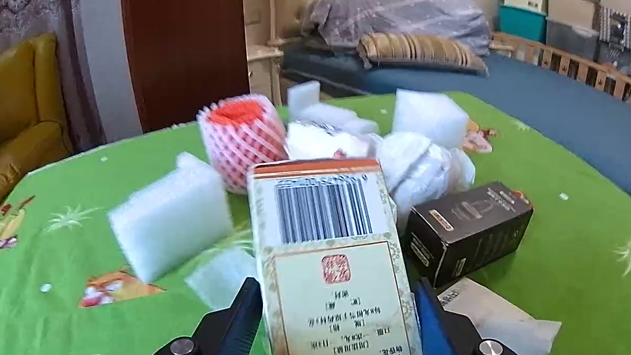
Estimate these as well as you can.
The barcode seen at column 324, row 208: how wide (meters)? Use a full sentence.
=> Side to side, the width of the barcode seen at column 324, row 208 is about 0.022 m.
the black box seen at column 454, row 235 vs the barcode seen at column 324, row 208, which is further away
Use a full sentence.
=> Between the black box seen at column 454, row 235 and the barcode seen at column 324, row 208, the object deeper in the scene is the black box.
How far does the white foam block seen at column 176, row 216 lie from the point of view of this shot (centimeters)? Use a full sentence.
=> Seen from the camera, the white foam block seen at column 176, row 216 lies at a depth of 19.0 cm.
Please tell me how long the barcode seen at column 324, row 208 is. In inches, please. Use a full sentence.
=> At its longest, the barcode seen at column 324, row 208 measures roughly 1.3 in.
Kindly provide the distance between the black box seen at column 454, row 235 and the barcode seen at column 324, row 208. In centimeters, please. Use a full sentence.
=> The vector from the black box seen at column 454, row 235 to the barcode seen at column 324, row 208 has a length of 9.5 cm.
